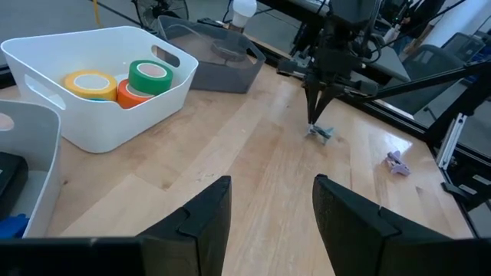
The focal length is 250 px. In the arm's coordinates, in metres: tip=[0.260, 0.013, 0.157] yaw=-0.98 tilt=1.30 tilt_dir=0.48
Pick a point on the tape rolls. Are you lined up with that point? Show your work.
Tape rolls: at (131, 80)
Where the gripper would land, going straight down: below the picture
Error right in the picture: about -0.140 m
Error up in the picture: about 0.248 m
Picture right, in the arm's axes = (cos(yaw), sin(yaw)) = (cos(-0.98), sin(-0.98)) = (0.557, -0.830)
Picture up, in the arm's axes = (-sin(yaw), cos(yaw)) = (0.830, 0.557)
Move = error right * picture right + error up * picture up = -0.140 * (0.557, -0.830) + 0.248 * (0.830, 0.557) = (0.128, 0.254) m
New position = tip + move = (0.260, 0.013) + (0.128, 0.254) = (0.388, 0.267) m
Length of the move = sqrt(0.128^2 + 0.254^2) = 0.284 m
Lined up (within 0.02 m)? 0.284 >= 0.02, so no
